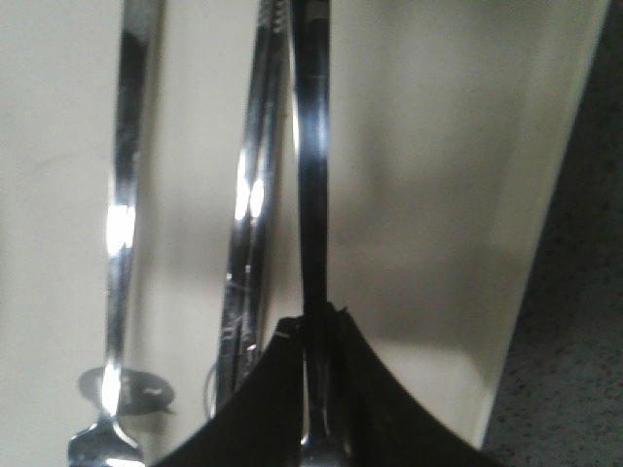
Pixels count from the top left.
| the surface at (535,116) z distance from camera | 129 millimeters. |
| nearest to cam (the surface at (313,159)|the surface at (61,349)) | The surface at (313,159). |
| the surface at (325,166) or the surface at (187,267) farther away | The surface at (187,267). |
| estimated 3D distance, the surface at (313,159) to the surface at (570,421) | 130 millimeters. |
